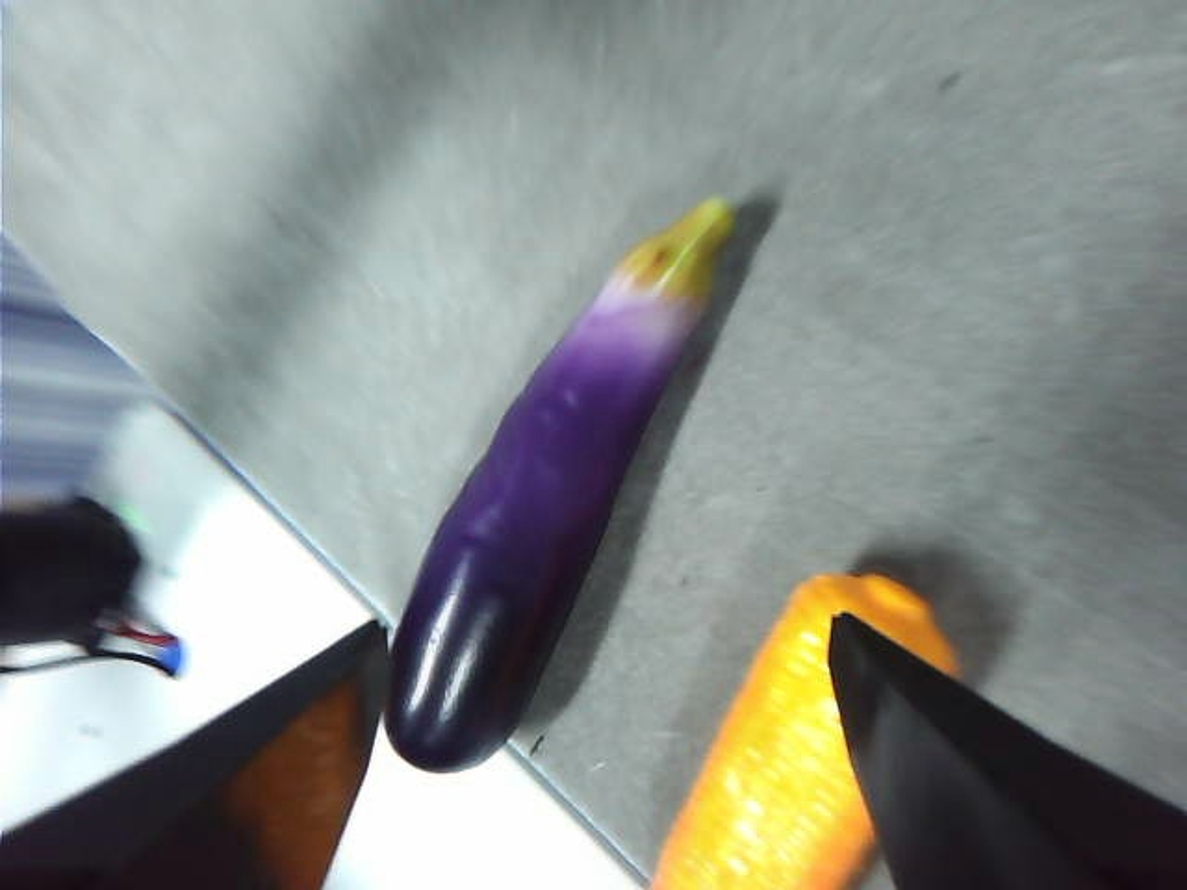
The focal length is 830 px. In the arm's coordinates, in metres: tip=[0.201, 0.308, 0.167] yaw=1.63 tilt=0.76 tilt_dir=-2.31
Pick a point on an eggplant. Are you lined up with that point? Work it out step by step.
Eggplant: pixel (540, 503)
Going straight down, the gripper lands at: (877, 608)
Error right in the image ≈ -0.085 m
Error up in the image ≈ 0.029 m
Image right, in the arm's axes = (cos(yaw), sin(yaw)) = (cos(1.63), sin(1.63)) = (-0.059, 0.998)
Image up, in the arm's axes = (-sin(yaw), cos(yaw)) = (-0.998, -0.059)
Move = error right × image right + error up × image up = -0.085 × (-0.059, 0.998) + 0.029 × (-0.998, -0.059) = (-0.024, -0.087) m
New position = tip + move = (0.201, 0.308) + (-0.024, -0.087) = (0.177, 0.221) m
Distance to move = √((-0.024)² + (-0.087)²) = 0.090 m
Lined up (within 0.02 m)? 0.090 ≥ 0.02, so no
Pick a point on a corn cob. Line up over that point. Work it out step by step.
Corn cob: pixel (779, 761)
Going straight down, the gripper lands at: (877, 608)
Error right in the image ≈ -0.009 m
Error up in the image ≈ -0.033 m
Image right, in the arm's axes = (cos(yaw), sin(yaw)) = (cos(1.63), sin(1.63)) = (-0.059, 0.998)
Image up, in the arm's axes = (-sin(yaw), cos(yaw)) = (-0.998, -0.059)
Move = error right × image right + error up × image up = -0.009 × (-0.059, 0.998) + (-0.033) × (-0.998, -0.059) = (0.033, -0.007) m
New position = tip + move = (0.201, 0.308) + (0.033, -0.007) = (0.234, 0.301) m
Distance to move = √(0.033² + (-0.007)²) = 0.034 m
Lined up before the move (within 0.02 m)? 0.034 ≥ 0.02, so no
